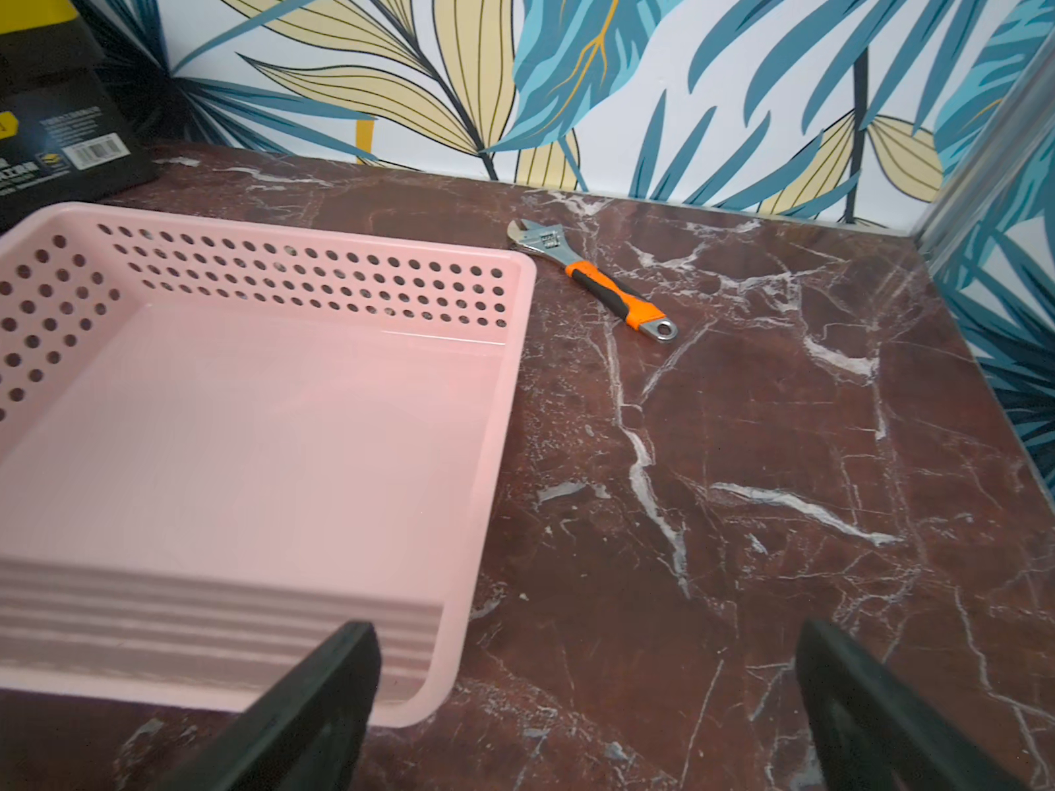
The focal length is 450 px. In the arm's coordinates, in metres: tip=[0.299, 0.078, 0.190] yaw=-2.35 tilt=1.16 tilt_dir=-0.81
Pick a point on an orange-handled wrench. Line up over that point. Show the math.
Orange-handled wrench: pixel (594, 281)
Spot straight below the gripper: (560, 725)
Error right in the picture ≈ 0.015 m
Error up in the picture ≈ 0.310 m
Picture right, in the arm's axes = (cos(yaw), sin(yaw)) = (cos(-2.35), sin(-2.35)) = (-0.703, -0.711)
Picture up, in the arm's axes = (-sin(yaw), cos(yaw)) = (0.711, -0.703)
Move = error right × picture right + error up × picture up = 0.015 × (-0.703, -0.711) + 0.310 × (0.711, -0.703) = (0.210, -0.229) m
New position = tip + move = (0.299, 0.078) + (0.210, -0.229) = (0.509, -0.151) m
Length of the move = √(0.210² + (-0.229)²) = 0.311 m
Already lined up (within 0.02 m)? 0.311 ≥ 0.02, so no
